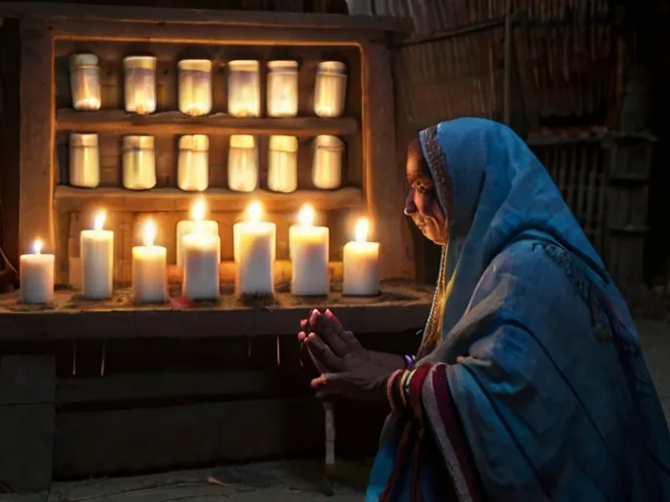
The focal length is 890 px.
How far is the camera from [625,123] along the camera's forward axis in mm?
6349

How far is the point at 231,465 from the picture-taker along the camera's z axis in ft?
10.2

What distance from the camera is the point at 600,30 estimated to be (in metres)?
5.71

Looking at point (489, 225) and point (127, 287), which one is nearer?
point (489, 225)

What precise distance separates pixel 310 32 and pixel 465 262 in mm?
1714

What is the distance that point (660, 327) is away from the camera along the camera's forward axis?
610 cm

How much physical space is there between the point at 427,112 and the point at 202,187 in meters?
2.06

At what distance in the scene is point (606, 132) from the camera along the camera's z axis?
6.35 meters

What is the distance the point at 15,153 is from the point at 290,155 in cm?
106

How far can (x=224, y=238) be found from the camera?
341 centimetres

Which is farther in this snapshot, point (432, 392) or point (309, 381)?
point (309, 381)

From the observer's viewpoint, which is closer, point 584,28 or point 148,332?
point 148,332

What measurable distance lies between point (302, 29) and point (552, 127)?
3.46 m

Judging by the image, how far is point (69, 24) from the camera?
3.16 m

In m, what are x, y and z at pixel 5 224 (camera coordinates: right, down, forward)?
(-1.27, -0.10, 3.38)

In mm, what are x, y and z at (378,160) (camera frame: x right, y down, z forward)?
(165, -348, 3394)

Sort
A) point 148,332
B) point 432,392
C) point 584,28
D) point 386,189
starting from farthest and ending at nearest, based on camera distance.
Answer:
point 584,28
point 386,189
point 148,332
point 432,392

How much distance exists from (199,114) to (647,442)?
2064 millimetres

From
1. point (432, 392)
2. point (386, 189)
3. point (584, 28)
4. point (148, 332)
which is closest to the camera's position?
point (432, 392)

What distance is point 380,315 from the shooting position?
294cm

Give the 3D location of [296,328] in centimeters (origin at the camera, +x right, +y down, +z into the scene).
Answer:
(-13, 26, 290)

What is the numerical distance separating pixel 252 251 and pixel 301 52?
2.98 ft

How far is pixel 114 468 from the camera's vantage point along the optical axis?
2986 mm
